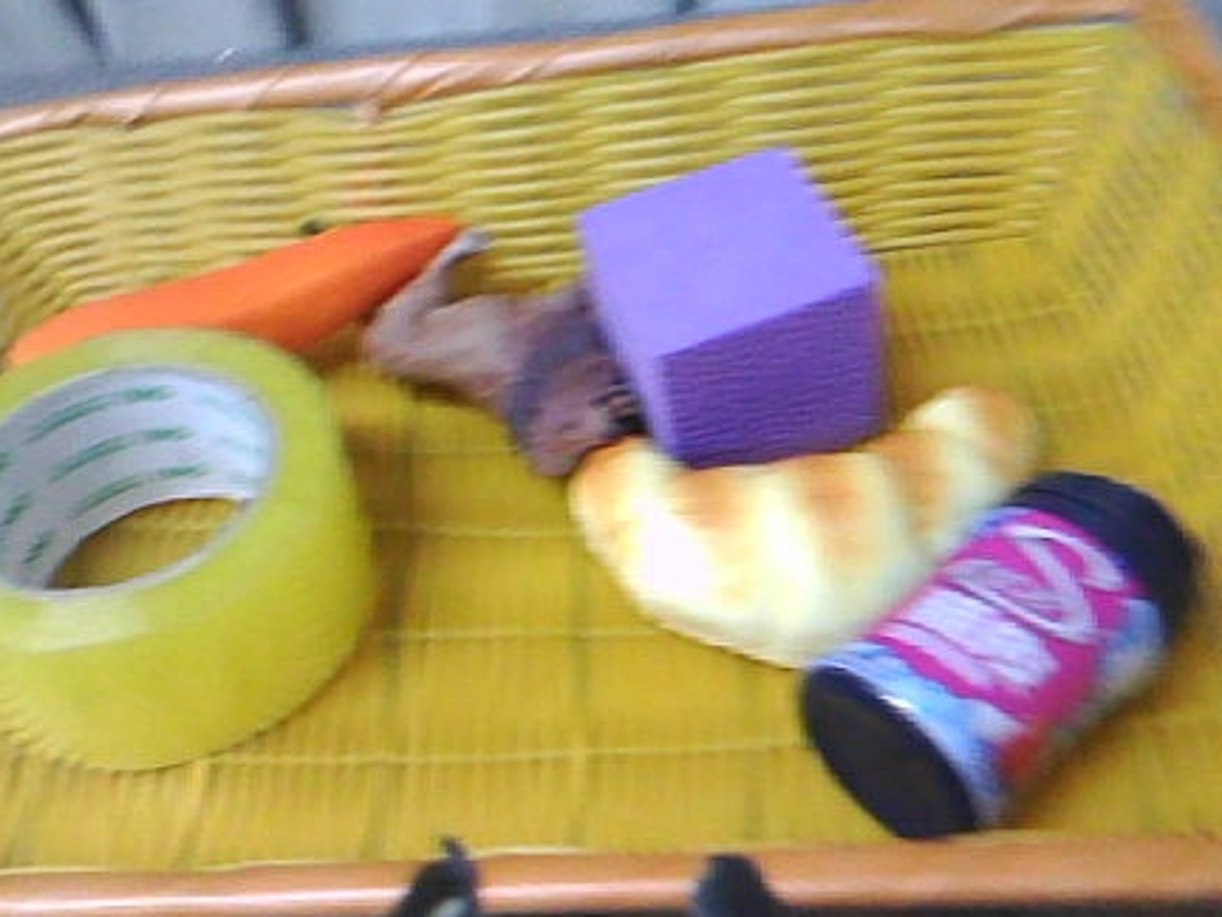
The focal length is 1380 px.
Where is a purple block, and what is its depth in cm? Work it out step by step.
Pixel: (736, 292)
Opposite edges: (621, 358), (879, 272)
Span in pixels = √((879 - 621)² + (358 - 272)²) = 272 px
Real span ≈ 6.7 cm
Depth = focal length · real span / span in pixels = 1380 · 6.7 / 272 = 34.0 cm
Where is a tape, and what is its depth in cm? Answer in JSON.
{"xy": [151, 669], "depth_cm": 31.6}
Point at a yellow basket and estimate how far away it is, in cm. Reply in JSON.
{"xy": [1107, 241], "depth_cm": 39.2}
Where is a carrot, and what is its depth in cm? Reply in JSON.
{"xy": [295, 292], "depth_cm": 40.7}
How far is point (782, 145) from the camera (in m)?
0.420
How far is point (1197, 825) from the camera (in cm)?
29.2
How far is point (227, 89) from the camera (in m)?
0.432
